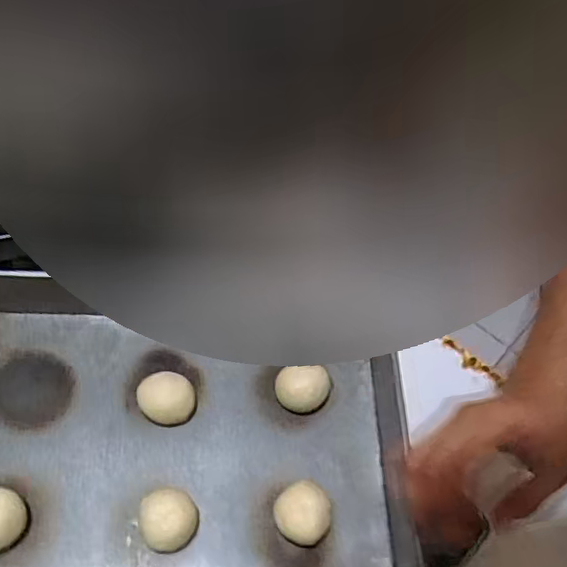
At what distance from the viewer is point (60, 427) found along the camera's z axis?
47.5 centimetres

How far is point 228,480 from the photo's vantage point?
46.6 cm

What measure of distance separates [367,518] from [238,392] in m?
0.159

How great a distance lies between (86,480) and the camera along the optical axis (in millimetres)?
453

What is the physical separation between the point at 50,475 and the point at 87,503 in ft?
0.133

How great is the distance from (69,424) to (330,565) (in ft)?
0.837

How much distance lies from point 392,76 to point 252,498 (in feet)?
2.499

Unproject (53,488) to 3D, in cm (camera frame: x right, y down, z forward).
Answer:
(-19.4, 17.3, 44.6)

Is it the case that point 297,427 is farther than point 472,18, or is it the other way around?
point 472,18

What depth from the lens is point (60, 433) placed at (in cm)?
47.2

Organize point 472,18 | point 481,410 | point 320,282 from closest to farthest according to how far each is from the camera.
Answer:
point 481,410 → point 320,282 → point 472,18

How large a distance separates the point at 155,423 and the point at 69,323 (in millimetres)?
134

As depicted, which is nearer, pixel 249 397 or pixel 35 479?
pixel 35 479

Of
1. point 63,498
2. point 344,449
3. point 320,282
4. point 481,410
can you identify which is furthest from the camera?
point 320,282

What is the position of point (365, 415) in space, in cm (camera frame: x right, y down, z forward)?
(7.6, 12.5, 51.3)

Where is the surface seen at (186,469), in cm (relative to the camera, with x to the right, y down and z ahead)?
(-8.4, 16.3, 46.7)

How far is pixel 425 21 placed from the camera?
898mm

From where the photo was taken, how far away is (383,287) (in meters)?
0.561

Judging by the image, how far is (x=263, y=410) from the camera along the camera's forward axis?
50.6cm

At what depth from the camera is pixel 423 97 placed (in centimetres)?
106.0

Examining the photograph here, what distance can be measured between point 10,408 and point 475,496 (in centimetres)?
38.7

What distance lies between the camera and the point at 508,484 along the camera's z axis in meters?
0.352

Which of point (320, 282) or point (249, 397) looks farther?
point (320, 282)
